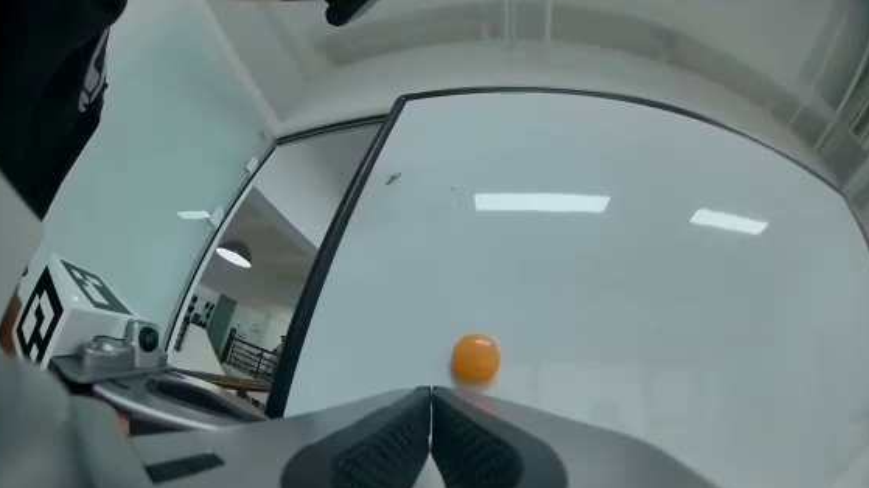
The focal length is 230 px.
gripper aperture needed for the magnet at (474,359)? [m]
Roughly 0.030m.
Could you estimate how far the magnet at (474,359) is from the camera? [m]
Roughly 0.139m from the viewpoint.
